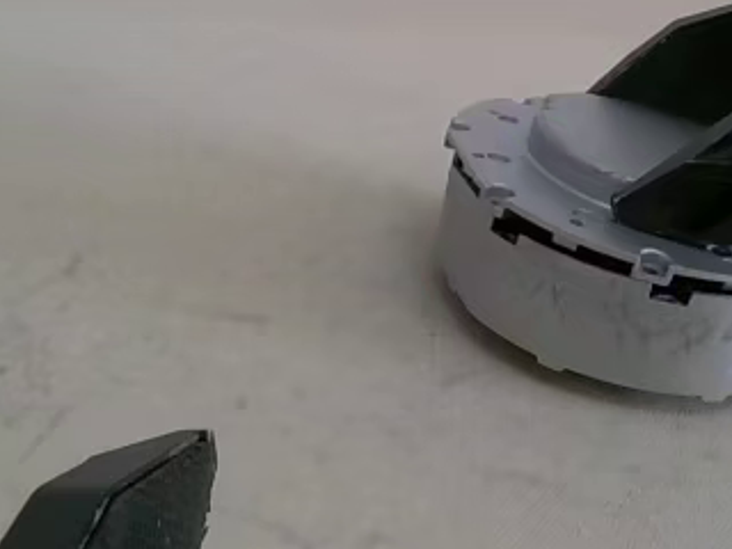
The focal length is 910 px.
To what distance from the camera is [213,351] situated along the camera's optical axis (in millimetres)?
192

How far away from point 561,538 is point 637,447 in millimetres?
35

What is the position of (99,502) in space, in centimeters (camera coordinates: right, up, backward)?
(-2.2, -1.9, -7.5)

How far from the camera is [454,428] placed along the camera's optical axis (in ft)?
0.590

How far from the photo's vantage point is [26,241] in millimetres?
216

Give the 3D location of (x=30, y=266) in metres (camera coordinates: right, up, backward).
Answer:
(-0.075, 0.001, -0.208)

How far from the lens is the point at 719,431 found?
0.190 meters

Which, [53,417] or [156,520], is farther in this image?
[53,417]

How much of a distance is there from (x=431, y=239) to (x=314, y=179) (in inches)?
1.62

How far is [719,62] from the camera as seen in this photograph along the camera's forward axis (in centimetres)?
22.4

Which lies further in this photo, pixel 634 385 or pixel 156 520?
pixel 634 385

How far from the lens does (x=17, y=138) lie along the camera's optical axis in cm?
25.8

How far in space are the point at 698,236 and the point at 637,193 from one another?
0.015m

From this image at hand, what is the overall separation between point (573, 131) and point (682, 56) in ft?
0.136

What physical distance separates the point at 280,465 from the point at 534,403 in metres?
0.059

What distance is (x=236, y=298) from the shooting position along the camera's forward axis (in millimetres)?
210

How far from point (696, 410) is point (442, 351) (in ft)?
0.192

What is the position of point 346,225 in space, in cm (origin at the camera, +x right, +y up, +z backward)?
(-0.5, 1.3, -24.8)

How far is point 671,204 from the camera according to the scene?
177mm

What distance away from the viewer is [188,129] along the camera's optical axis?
0.924 ft
